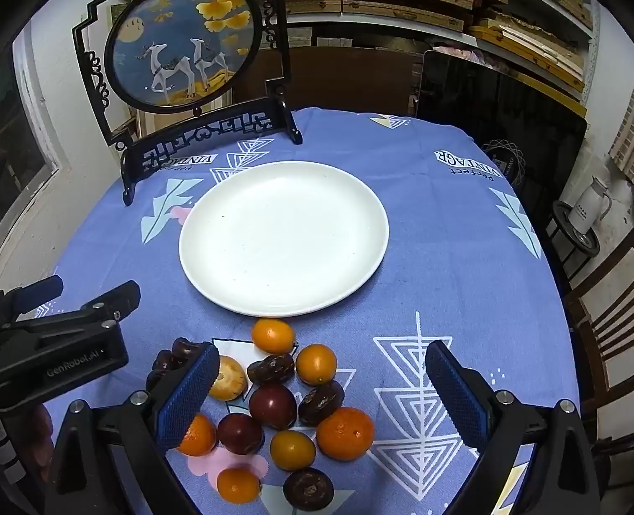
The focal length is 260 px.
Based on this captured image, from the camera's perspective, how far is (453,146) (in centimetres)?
48.2

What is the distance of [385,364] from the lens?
0.225 metres

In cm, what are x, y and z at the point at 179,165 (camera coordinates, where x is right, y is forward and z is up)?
(-29.8, 47.6, 20.2)

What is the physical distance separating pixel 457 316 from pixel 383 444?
15.8cm

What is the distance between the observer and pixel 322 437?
162 millimetres

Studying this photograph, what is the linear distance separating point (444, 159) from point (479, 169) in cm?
8.1

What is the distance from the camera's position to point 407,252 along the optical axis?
307 mm

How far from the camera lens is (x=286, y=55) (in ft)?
1.310

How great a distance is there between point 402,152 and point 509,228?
0.246 m

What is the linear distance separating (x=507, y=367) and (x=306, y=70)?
1.242m

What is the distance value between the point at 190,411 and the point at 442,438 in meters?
0.217

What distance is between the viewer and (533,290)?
255 mm

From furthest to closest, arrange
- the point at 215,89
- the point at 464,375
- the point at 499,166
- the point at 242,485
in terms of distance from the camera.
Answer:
the point at 499,166, the point at 215,89, the point at 242,485, the point at 464,375

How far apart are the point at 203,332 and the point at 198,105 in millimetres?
429

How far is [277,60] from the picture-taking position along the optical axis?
914 mm

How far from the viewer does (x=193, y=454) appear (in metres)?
0.152

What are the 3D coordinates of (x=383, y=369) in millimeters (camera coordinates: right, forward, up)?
(63, 222, -106)

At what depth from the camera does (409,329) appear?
246 millimetres

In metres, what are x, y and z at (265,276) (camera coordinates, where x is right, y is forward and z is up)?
(-0.057, 0.284, -0.021)

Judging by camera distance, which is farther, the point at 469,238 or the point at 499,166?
the point at 499,166

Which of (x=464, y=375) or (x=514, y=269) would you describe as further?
(x=514, y=269)

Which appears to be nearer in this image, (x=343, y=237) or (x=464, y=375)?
(x=464, y=375)

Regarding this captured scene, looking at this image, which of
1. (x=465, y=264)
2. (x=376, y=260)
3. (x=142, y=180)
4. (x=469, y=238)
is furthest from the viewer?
(x=142, y=180)
